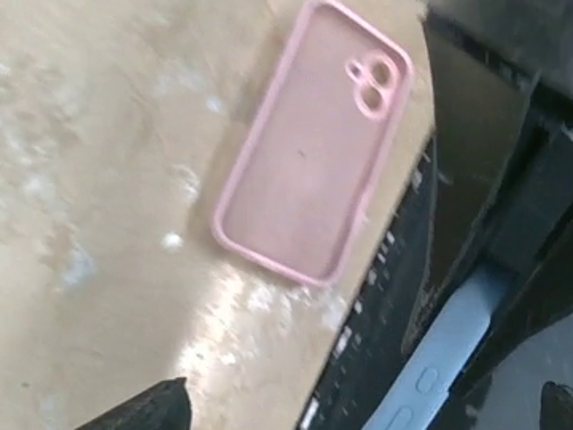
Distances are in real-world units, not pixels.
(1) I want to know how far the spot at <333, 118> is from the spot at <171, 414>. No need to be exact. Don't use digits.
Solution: Two hundred ninety-three millimetres
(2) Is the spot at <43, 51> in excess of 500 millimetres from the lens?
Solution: No
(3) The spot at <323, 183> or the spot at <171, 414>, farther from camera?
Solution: The spot at <323, 183>
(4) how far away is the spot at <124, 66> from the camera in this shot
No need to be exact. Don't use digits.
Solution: Three hundred sixty-seven millimetres
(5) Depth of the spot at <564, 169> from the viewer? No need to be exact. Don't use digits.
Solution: One hundred thirty-five millimetres
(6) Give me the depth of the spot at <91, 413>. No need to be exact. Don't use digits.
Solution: Three hundred forty millimetres
